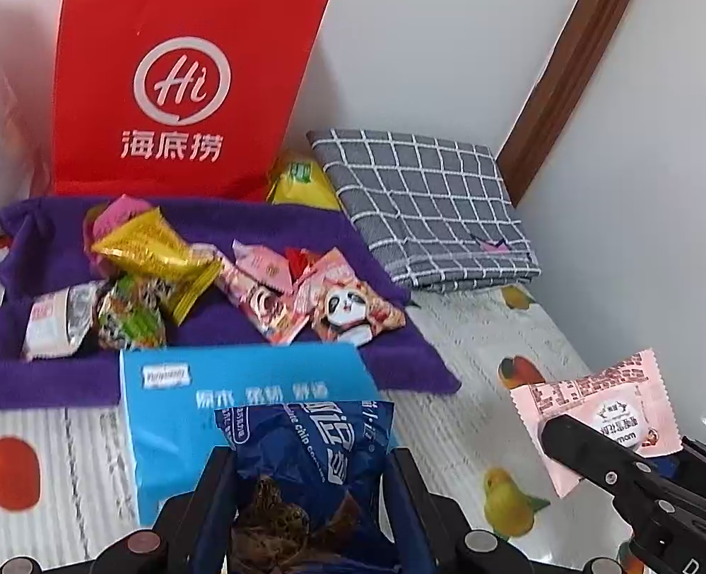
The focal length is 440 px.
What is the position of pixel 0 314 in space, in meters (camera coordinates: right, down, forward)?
(-0.234, 0.009, 0.220)

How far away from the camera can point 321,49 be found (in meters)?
0.476

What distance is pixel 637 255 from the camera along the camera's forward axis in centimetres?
57.6

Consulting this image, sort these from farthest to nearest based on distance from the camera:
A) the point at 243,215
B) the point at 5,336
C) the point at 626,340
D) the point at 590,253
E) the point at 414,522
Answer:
the point at 590,253 > the point at 626,340 > the point at 243,215 > the point at 5,336 > the point at 414,522

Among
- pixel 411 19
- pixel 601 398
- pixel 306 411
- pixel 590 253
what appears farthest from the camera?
pixel 590 253

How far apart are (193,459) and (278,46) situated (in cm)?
34.0

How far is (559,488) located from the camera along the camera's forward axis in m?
0.155

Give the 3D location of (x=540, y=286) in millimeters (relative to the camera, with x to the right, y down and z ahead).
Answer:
(338, -9, 732)

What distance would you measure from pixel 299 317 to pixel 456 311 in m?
0.213

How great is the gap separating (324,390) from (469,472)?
6.14 inches

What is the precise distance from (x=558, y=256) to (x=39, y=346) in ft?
2.425

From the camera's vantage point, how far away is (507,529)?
0.934ft

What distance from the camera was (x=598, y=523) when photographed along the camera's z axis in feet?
1.048

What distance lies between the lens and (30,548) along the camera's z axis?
0.508 feet

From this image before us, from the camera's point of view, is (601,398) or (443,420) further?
(443,420)

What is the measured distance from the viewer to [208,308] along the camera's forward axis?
343 millimetres

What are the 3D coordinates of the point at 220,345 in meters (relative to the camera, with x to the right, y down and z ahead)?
(-0.102, 0.044, 0.320)

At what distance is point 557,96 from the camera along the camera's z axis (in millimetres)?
637

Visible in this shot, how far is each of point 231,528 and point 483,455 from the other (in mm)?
294

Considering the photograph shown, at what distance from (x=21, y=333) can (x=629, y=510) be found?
353 millimetres

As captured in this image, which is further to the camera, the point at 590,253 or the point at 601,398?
the point at 590,253

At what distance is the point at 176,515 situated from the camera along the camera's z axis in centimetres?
7.7

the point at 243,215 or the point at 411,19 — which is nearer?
the point at 243,215
